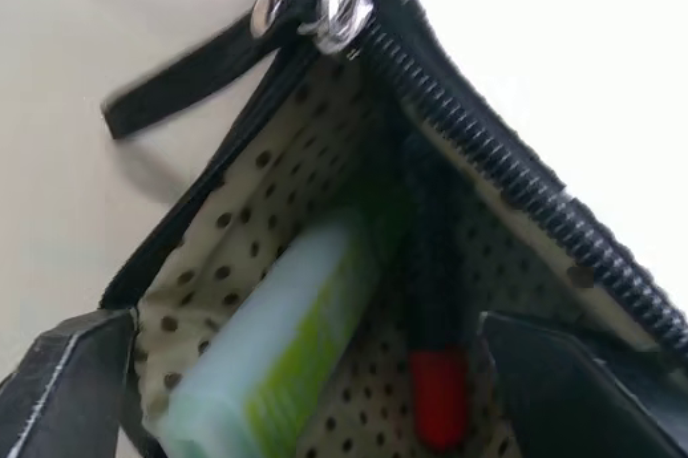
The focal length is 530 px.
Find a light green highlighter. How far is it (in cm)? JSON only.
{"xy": [267, 375], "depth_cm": 9.1}
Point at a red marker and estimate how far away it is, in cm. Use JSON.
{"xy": [437, 347], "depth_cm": 12.3}
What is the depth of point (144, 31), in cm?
13.9
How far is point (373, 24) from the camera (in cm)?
8.3
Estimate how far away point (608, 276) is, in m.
0.068
